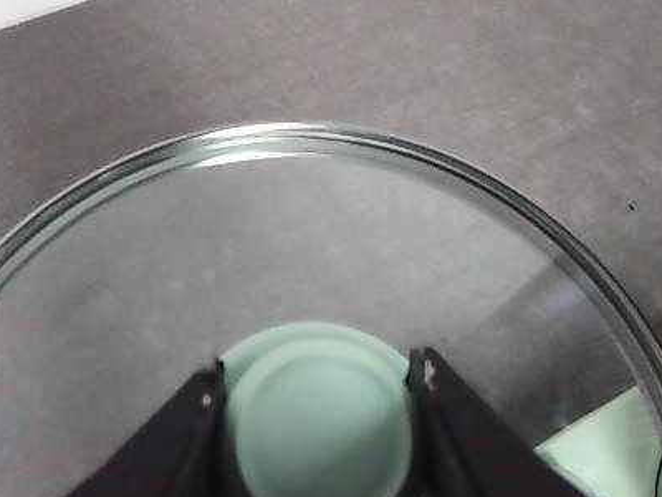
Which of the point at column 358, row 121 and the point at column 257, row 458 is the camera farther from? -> the point at column 358, row 121
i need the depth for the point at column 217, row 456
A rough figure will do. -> 11 centimeters
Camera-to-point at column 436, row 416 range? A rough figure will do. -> 10 centimeters
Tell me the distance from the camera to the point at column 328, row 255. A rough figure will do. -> 42 centimeters
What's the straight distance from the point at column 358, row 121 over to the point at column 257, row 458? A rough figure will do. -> 38 centimeters
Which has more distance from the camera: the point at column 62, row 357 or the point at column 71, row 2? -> the point at column 71, row 2
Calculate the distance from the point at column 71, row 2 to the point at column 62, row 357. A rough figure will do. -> 25 centimeters
